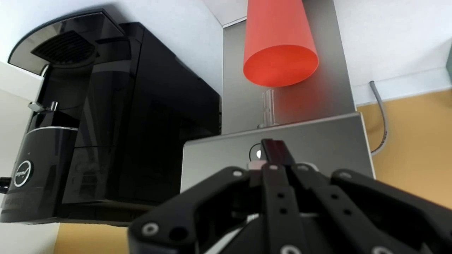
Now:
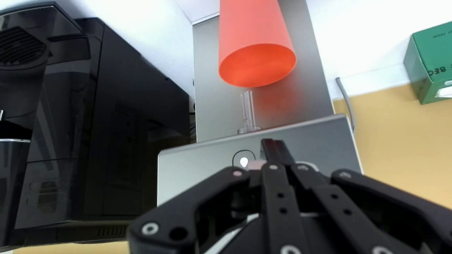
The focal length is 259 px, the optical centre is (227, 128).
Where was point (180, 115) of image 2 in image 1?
[210, 114]
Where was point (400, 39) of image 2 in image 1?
[439, 41]
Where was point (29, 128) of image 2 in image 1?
[77, 118]
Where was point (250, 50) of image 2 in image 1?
[273, 52]
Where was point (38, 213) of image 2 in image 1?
[81, 192]
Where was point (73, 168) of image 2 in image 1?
[112, 155]
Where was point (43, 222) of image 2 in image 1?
[85, 200]
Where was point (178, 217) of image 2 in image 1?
on the gripper
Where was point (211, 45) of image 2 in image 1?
[240, 47]
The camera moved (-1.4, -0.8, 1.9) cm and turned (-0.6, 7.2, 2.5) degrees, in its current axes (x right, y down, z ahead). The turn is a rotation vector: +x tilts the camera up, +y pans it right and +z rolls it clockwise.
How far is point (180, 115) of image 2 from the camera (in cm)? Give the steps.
Same point in image 1: (210, 114)
Lens distortion: small
Without the rotation = (210, 114) rotated by (0.6, -7.2, -2.5) degrees = (176, 113)
Disparity in x = 176 - 180 = -4 px, too small to triangulate
Depth ≈ 61.9 cm
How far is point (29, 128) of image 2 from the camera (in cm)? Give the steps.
Same point in image 1: (77, 118)
Lens distortion: small
Without the rotation = (77, 118) rotated by (0.6, -7.2, -2.5) degrees = (29, 122)
Disparity in y = 122 - 128 = -6 px, too small to triangulate
Depth ≈ 39.1 cm
